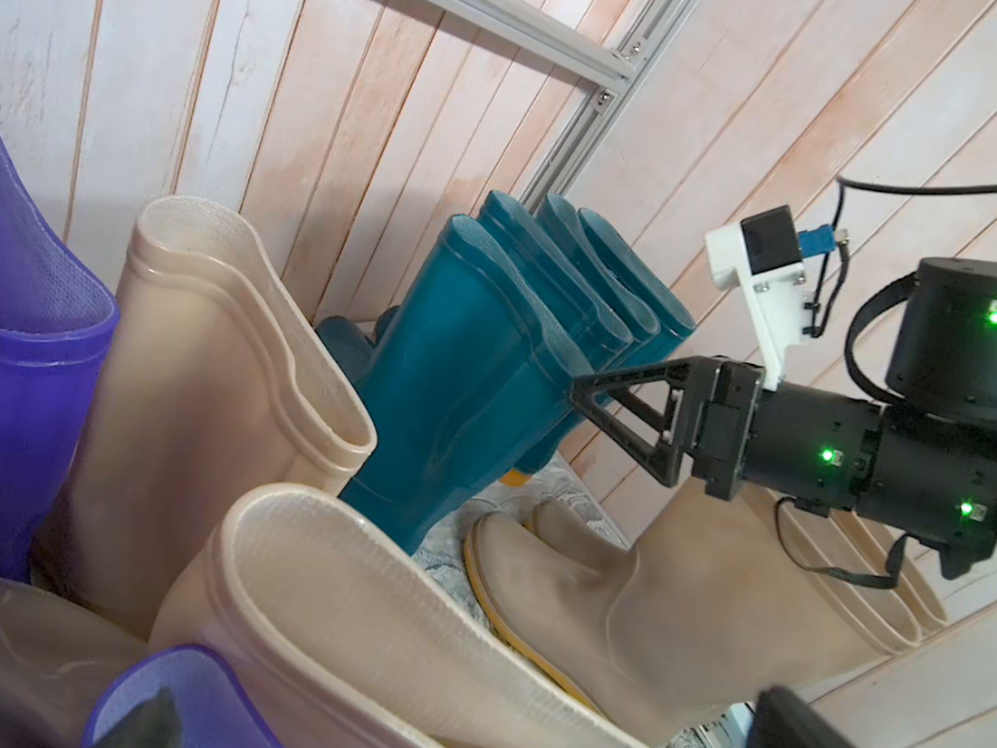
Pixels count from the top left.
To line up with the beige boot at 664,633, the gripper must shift right.
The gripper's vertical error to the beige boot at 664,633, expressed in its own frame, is 297 mm down.
